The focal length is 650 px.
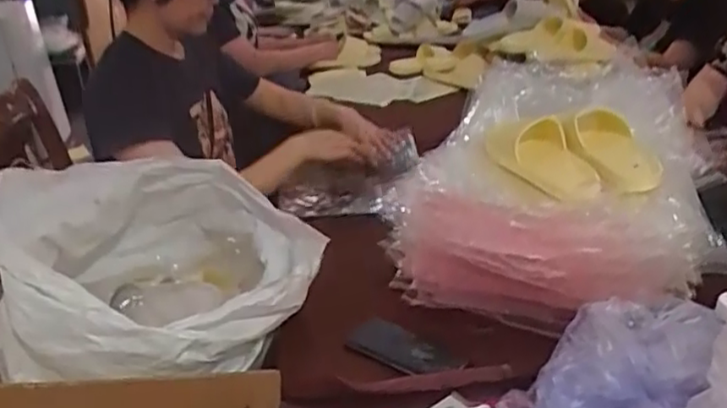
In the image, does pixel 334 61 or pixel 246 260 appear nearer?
pixel 246 260

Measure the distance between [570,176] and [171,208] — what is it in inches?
27.20

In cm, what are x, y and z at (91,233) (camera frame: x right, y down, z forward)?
(-44.5, 4.8, 107.1)

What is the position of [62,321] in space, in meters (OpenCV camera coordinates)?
(-0.376, 0.147, 0.818)

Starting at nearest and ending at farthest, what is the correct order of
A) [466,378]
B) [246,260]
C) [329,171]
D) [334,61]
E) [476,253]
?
[466,378]
[476,253]
[246,260]
[329,171]
[334,61]

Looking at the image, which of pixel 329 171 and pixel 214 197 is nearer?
pixel 214 197

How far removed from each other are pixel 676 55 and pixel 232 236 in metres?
1.624

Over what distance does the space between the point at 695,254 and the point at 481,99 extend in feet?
1.500

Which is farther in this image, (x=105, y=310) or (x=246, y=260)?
(x=246, y=260)

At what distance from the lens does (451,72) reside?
201.9 centimetres

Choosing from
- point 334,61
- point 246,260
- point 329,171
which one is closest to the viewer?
point 246,260

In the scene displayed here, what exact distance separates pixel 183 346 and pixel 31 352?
0.198 meters

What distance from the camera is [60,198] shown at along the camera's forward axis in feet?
3.386

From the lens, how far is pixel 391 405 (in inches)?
32.07

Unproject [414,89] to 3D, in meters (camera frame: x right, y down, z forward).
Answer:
(0.154, -0.347, 1.973)

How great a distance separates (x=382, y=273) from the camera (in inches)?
43.00

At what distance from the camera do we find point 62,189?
1.028 metres

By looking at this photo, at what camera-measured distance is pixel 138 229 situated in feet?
3.840

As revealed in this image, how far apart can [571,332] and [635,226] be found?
0.891 feet

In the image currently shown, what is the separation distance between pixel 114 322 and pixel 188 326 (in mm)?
93

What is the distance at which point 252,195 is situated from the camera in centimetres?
110.6

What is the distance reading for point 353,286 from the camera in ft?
3.547

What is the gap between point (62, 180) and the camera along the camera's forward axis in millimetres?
1032
